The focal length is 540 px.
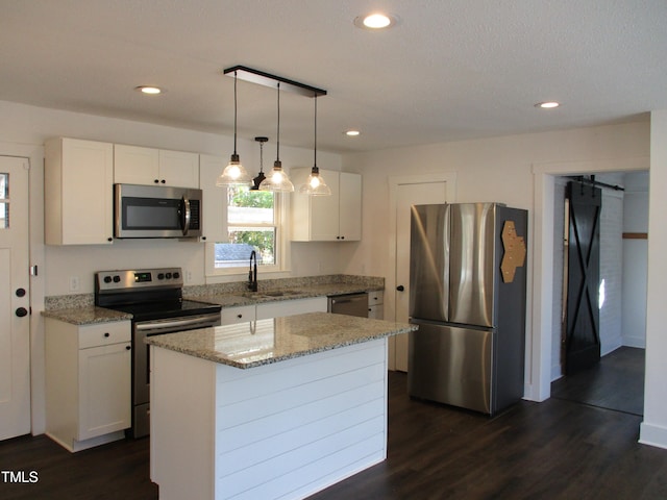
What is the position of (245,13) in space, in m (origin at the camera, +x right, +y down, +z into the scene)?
(-0.36, -0.97, 2.21)

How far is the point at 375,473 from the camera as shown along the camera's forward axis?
10.9ft

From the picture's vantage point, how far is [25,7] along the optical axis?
218cm

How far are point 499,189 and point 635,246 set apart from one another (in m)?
3.25

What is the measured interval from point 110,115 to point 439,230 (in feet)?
9.17

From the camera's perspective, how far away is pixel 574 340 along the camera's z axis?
5738mm

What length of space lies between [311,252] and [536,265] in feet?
7.76

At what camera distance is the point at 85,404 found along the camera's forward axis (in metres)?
3.63

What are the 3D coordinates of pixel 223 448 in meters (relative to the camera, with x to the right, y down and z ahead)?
(-0.52, 0.94, 2.57)

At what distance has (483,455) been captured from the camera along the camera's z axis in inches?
143

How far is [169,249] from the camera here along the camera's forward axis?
4684 mm

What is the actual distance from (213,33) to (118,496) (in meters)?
2.50

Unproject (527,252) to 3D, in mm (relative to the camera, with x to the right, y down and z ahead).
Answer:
(1713, 23, 4785)

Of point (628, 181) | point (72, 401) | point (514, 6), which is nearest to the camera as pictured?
point (514, 6)

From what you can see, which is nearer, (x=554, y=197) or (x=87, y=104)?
(x=87, y=104)

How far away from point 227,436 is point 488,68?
91.4 inches

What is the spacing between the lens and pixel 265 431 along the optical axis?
2.77 meters

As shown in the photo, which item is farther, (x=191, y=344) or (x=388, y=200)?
(x=388, y=200)

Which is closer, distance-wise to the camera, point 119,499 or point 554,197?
point 119,499

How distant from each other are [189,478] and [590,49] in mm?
2844

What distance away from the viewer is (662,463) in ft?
11.6

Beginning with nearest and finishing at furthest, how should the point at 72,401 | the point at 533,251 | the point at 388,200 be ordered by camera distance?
the point at 72,401 < the point at 533,251 < the point at 388,200

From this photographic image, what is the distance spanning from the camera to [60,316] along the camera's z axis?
3.72m
